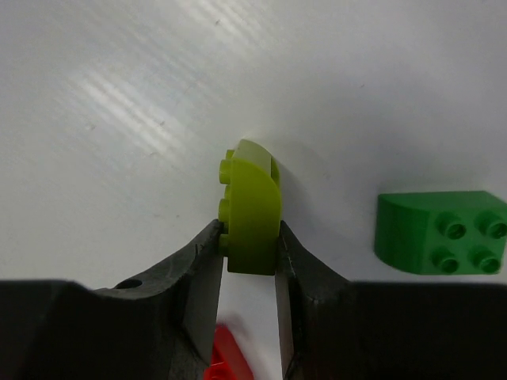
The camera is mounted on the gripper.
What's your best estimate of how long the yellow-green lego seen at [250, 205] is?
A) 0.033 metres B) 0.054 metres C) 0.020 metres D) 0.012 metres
B)
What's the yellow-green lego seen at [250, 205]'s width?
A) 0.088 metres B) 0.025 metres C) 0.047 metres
B)
